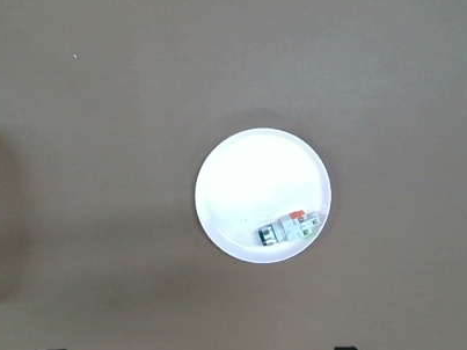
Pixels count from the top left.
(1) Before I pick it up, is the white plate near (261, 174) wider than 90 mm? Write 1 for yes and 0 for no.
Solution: 1
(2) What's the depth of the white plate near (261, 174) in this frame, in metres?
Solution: 0.622 m
